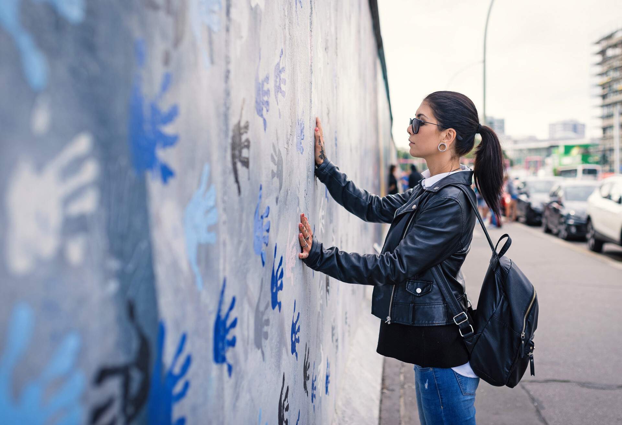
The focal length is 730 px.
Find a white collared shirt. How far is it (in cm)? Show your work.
Pixel: (427, 184)
Opposite edges: (438, 175), (467, 376)
Apparent size = √((467 − 438)² + (376 − 175)²) = 203 px
Physical size ≈ 58.6 cm
Distance from the camera = focal length × physical size / apparent size = 730 × 58.6 / 203 = 210.7 cm
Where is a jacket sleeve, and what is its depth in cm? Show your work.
Pixel: (404, 256)
Opposite edges: (316, 270), (463, 226)
Apparent size = √((463 − 316)² + (270 − 226)²) = 153 px
Physical size ≈ 40.8 cm
Distance from the camera = focal length × physical size / apparent size = 730 × 40.8 / 153 = 194.7 cm
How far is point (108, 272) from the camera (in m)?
1.123
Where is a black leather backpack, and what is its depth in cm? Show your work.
Pixel: (497, 317)
Opposite edges: (466, 189), (509, 386)
Apparent size = √((509 − 466)² + (386 − 189)²) = 202 px
Physical size ≈ 56.1 cm
Distance from the camera = focal length × physical size / apparent size = 730 × 56.1 / 202 = 202.7 cm
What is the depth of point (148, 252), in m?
1.192
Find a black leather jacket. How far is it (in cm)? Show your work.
Pixel: (404, 246)
Opposite edges: (315, 173), (466, 296)
Apparent size = √((466 − 315)² + (296 − 173)²) = 195 px
Physical size ≈ 53.4 cm
Distance from the camera = focal length × physical size / apparent size = 730 × 53.4 / 195 = 199.9 cm
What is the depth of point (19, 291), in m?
1.030
